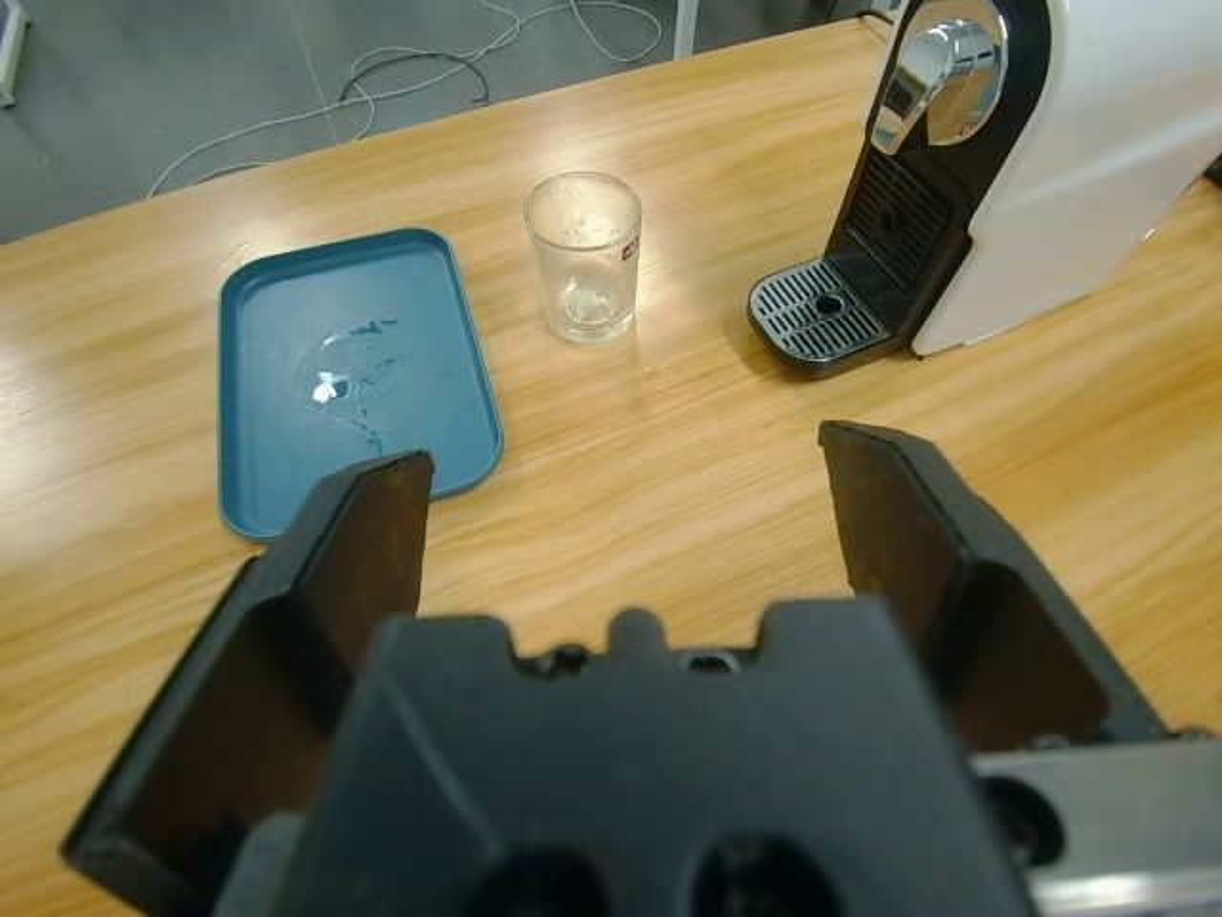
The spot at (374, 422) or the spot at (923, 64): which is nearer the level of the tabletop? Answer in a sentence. It's the spot at (374, 422).
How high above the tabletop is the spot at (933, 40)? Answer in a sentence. Its height is 0.181 m.
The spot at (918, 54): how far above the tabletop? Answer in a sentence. Its height is 0.175 m.
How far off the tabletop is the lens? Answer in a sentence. The camera is at 0.314 m.
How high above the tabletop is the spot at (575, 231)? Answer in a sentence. Its height is 0.057 m.
